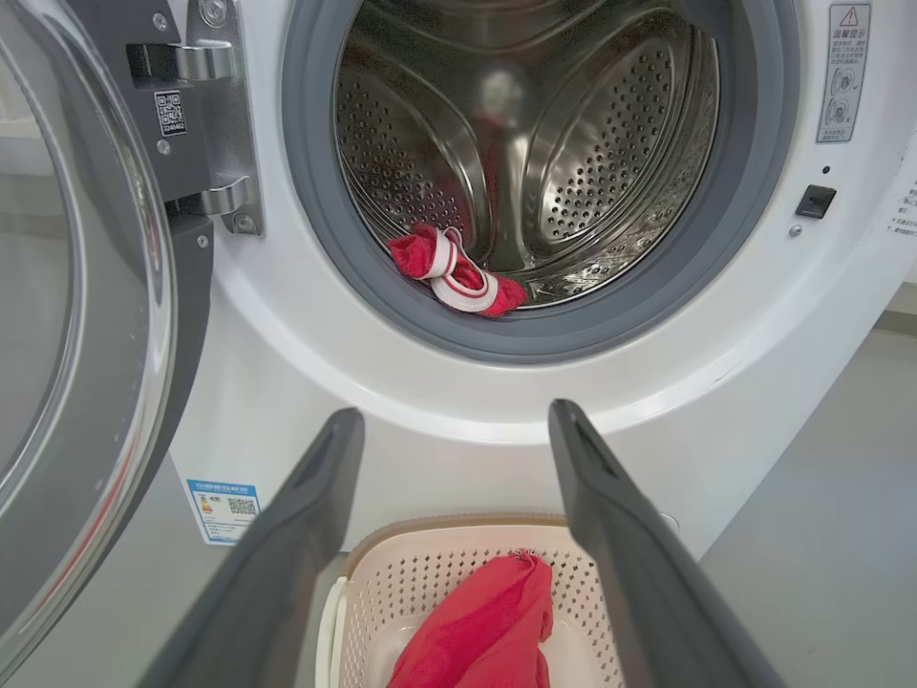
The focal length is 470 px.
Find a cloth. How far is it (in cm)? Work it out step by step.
Location: (472, 290)
Opposite edges: (410, 234), (501, 314)
Span in pixels = √((501 - 410)² + (314 - 234)²) = 121 px
Real span ≈ 10.4 cm
Depth = focal length · real span / span in pixels = 470 · 10.4 / 121 = 40.4 cm
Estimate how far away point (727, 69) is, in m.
0.290
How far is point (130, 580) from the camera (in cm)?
48.2
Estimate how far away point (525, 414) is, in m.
0.419
